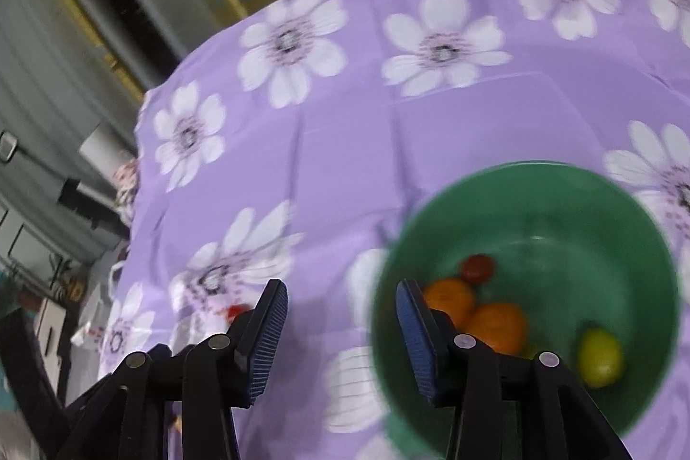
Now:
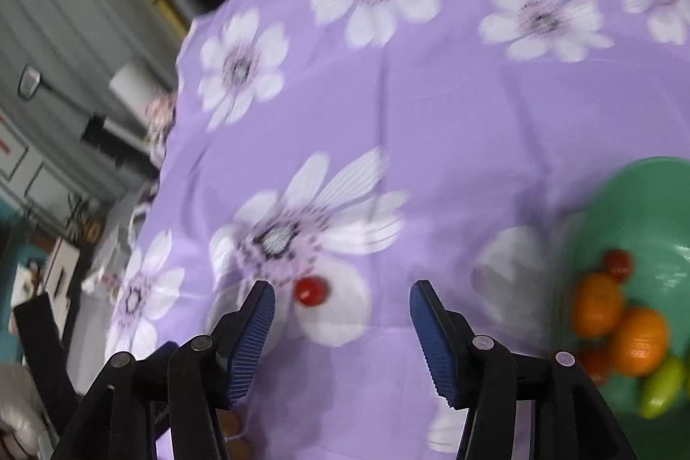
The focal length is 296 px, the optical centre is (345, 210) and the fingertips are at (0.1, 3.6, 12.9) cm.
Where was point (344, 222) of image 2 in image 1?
[255, 261]
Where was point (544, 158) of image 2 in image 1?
[417, 185]
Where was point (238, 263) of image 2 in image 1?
[189, 300]
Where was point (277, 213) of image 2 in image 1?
[216, 259]
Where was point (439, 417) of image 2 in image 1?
[330, 404]
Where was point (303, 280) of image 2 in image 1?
[232, 308]
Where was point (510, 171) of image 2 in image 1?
[382, 203]
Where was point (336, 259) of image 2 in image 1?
[254, 290]
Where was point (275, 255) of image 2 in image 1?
[213, 291]
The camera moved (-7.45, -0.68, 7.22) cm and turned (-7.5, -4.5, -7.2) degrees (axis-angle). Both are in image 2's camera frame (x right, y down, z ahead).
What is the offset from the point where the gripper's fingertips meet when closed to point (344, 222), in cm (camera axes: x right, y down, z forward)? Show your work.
In image 1: (255, 261)
Lens distortion: too large to triangulate
Estimated depth ~ 24.5 cm
Right of the camera = (x - centre x) * depth / focal length = (344 - 345) * 24.5 / 296 = -0.1 cm
Down from the camera = (y - centre y) * depth / focal length = (222 - 210) * 24.5 / 296 = 1.0 cm
Offset = (right, down, depth) - fingertips = (-0.1, 1.0, 24.5) - (0.1, 3.6, 12.9) = (-0.2, -2.6, 11.6) cm
Between the fingers? no
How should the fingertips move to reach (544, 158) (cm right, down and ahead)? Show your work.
In image 1: (417, 185)
Lens distortion: too large to triangulate
Estimated depth ~ 21.0 cm
Right of the camera ~ 17.1 cm
Down from the camera ~ -4.5 cm
Offset = (right, down, depth) - fingertips = (17.1, -4.5, 21.0) - (0.1, 3.6, 12.9) = (17.0, -8.1, 8.1) cm
Between the fingers? no
